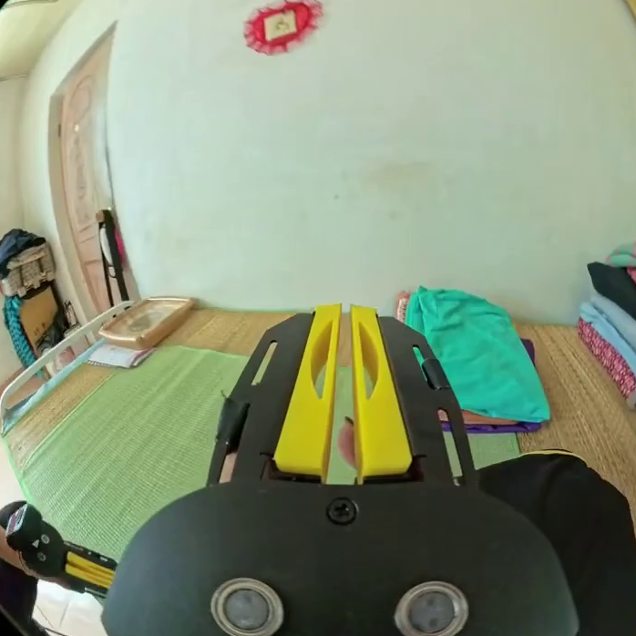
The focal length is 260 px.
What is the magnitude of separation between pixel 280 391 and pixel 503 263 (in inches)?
29.31

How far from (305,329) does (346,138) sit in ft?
2.171

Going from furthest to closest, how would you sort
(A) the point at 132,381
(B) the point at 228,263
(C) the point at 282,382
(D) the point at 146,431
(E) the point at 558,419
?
(B) the point at 228,263 > (A) the point at 132,381 > (D) the point at 146,431 > (E) the point at 558,419 > (C) the point at 282,382

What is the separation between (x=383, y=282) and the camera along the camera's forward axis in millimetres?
717

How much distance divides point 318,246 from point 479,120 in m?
0.561

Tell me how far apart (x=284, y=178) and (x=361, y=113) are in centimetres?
27.3

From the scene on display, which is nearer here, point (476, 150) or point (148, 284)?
point (476, 150)

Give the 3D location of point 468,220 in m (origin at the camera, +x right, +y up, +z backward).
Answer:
(0.388, 0.256, -0.564)

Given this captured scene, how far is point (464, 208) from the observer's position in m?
0.555

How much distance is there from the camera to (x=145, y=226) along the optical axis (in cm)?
89.8

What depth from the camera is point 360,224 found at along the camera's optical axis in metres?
0.663

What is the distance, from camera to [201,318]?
2.942ft

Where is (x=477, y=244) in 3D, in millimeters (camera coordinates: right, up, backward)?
(424, 197, -584)

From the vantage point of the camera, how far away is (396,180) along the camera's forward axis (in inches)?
22.85

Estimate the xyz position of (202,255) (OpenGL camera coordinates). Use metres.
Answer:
(-0.419, 0.222, -0.867)

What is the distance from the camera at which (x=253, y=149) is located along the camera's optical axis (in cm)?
64.6

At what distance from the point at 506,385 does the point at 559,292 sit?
0.501m

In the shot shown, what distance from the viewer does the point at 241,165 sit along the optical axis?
2.221ft

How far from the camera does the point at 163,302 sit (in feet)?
3.214

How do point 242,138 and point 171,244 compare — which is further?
point 171,244

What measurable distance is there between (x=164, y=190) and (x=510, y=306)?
48.77 inches

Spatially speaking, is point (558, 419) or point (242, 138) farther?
point (242, 138)

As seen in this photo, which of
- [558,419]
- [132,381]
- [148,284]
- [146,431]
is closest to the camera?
[558,419]
